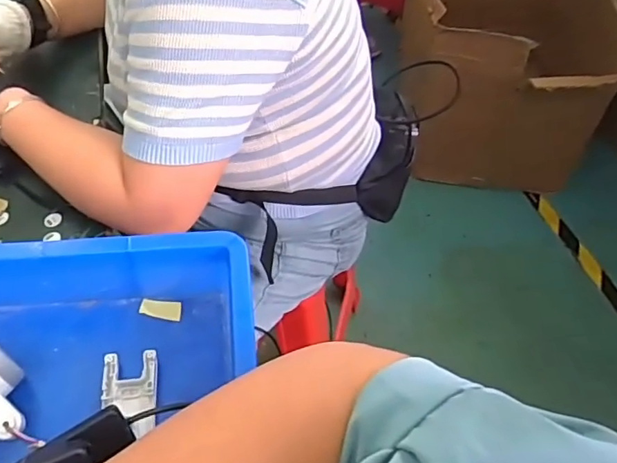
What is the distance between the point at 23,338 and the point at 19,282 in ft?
0.146

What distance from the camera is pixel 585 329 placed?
1.341 meters

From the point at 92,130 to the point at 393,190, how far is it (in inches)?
15.92

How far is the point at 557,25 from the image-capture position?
128.3 centimetres

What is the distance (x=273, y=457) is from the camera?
274 millimetres

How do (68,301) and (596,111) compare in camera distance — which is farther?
(596,111)

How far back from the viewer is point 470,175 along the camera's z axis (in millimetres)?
1372

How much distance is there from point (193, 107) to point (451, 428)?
311 millimetres

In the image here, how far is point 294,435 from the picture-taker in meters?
0.277

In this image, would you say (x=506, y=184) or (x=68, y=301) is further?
(x=506, y=184)

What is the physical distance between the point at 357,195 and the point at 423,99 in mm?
582

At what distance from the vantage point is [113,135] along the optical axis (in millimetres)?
484

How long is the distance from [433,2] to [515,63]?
21.7cm

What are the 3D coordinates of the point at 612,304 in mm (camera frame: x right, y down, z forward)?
(685, 157, 1275)

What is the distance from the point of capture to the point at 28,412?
1.258 feet

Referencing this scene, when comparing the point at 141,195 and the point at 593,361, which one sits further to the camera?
the point at 593,361

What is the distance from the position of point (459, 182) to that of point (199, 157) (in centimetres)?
108.2

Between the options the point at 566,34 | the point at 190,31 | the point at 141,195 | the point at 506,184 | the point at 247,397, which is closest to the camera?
the point at 247,397

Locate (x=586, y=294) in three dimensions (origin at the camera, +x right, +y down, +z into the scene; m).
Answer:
(0.656, 0.140, 1.329)

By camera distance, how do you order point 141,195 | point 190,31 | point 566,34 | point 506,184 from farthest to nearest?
point 506,184, point 566,34, point 141,195, point 190,31

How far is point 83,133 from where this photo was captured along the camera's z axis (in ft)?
1.600

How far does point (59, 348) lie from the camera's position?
414 mm

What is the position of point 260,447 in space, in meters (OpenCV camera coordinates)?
(-0.025, 0.106, 0.275)
